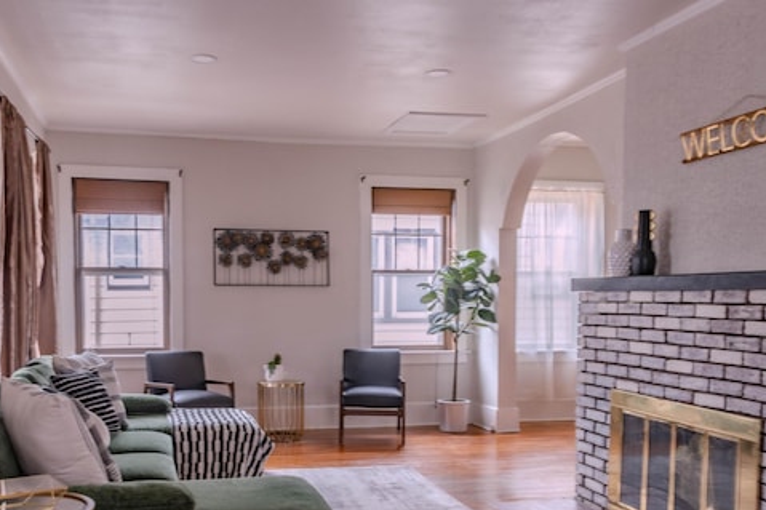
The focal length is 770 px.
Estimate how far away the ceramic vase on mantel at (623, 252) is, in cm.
430.1
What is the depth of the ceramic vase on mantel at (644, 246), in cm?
415.6
